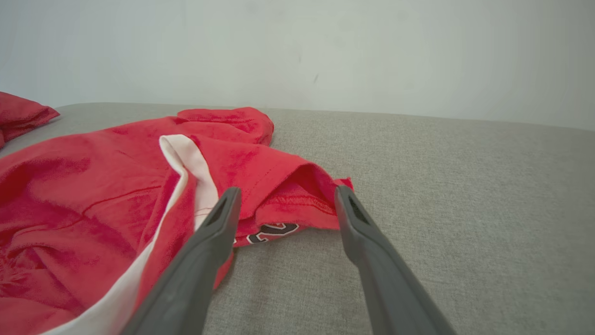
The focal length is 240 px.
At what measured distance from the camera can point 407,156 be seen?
0.24 m

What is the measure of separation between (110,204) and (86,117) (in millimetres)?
331

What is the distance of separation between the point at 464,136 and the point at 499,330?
0.716ft

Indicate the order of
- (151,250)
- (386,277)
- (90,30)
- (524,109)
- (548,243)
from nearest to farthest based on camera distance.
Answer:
1. (386,277)
2. (151,250)
3. (548,243)
4. (524,109)
5. (90,30)

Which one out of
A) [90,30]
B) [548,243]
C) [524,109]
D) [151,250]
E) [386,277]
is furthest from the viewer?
[90,30]

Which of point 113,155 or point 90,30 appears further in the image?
point 90,30

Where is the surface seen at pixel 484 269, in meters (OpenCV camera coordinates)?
(0.119, 0.065, 0.147)

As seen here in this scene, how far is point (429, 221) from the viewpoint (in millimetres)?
176

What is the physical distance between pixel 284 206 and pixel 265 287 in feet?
0.17

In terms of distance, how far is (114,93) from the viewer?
0.62 meters

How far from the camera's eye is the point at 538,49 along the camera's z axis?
357 mm

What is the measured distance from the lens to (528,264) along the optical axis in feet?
0.49

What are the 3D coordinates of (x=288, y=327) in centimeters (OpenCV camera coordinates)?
(-0.5, 8.8, 12.9)

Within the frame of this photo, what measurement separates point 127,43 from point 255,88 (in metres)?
0.32

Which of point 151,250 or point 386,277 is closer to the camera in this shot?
point 386,277

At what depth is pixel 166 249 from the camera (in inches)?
4.79

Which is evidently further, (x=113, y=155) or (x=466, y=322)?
(x=113, y=155)

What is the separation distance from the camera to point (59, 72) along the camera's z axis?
0.62 meters

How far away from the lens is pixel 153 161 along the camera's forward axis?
0.19 metres

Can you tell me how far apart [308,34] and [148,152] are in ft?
1.16

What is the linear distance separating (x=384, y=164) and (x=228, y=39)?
0.41 metres

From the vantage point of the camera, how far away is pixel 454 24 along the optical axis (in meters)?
0.37

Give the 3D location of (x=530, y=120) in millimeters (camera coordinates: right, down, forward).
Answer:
(424, -85, 418)
